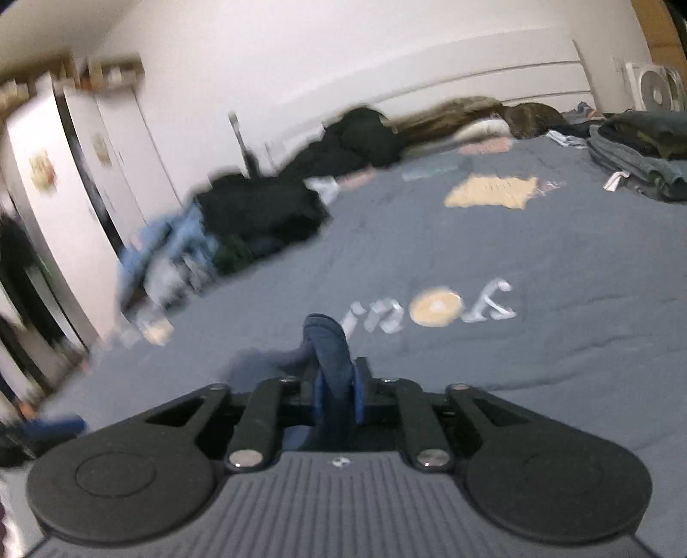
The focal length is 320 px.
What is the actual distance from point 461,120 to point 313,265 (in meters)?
1.01

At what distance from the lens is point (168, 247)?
726 mm

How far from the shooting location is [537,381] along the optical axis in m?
0.20

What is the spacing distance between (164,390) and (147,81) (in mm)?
2565

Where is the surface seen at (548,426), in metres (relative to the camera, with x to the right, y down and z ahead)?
(0.053, 0.034, 0.063)

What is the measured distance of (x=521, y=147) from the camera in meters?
0.81

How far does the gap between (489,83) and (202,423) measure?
1687 mm

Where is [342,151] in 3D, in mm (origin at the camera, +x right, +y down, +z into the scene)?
(13, -587, 1272)

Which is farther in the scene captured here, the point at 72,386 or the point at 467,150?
the point at 467,150

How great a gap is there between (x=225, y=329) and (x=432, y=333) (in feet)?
1.03

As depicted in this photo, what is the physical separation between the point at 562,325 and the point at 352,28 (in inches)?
68.74

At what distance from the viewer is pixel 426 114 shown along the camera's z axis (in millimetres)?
1132

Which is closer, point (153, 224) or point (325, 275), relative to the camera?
point (325, 275)

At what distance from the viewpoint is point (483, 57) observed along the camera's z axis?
112.2 cm

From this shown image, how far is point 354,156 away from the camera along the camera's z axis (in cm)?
125.8

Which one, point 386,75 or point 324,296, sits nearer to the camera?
point 324,296

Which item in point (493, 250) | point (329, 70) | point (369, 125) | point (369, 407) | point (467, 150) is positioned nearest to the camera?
point (369, 407)

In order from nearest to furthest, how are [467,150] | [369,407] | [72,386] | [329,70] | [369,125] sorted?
[369,407] < [72,386] < [467,150] < [369,125] < [329,70]

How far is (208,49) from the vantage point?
1.53m

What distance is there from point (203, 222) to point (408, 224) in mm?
464

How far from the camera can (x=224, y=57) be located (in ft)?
5.08

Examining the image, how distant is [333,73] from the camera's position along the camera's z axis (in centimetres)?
143.7

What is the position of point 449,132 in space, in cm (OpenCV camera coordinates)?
(44.3, -63.2, 112.4)
